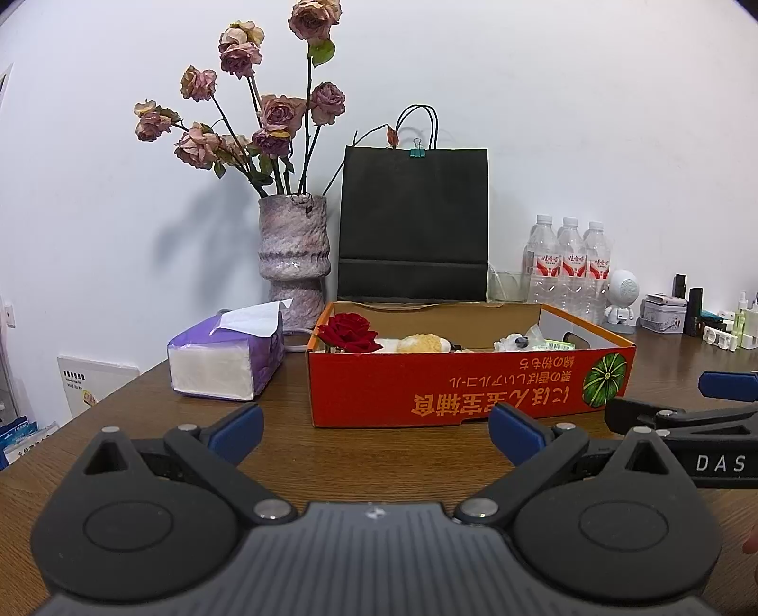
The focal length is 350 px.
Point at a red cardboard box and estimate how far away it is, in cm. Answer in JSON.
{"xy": [356, 390], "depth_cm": 28.8}
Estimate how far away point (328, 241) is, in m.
0.640
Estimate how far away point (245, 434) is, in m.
0.118
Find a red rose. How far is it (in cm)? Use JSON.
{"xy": [348, 332], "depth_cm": 32.5}
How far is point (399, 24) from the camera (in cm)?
58.1
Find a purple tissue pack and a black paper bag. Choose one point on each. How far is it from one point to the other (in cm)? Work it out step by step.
Purple tissue pack: at (225, 364), depth ~ 33.1 cm
Black paper bag: at (414, 217), depth ~ 57.8 cm
Gap in the image plane ~ 30.6 cm
Depth gap = 57.8 - 33.1 = 24.7 cm
Distance = sqrt(gap in the image plane**2 + depth gap**2) = sqrt(30.6**2 + 24.7**2) = 39.3 cm
